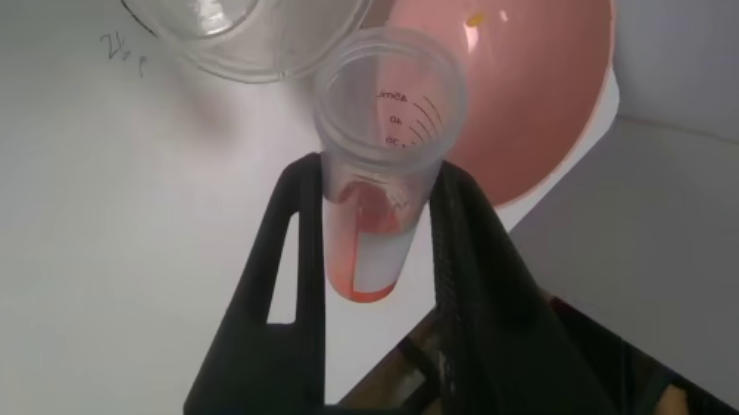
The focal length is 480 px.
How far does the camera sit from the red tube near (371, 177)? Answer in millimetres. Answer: 104 mm or so.
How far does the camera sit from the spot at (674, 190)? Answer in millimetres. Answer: 431 mm or so.
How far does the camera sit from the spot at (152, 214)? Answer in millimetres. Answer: 247 mm or so.
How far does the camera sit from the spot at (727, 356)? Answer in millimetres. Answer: 513 mm or so.
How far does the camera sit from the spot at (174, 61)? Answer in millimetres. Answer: 224 mm or so.
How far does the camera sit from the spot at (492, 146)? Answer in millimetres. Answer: 300 mm or so.
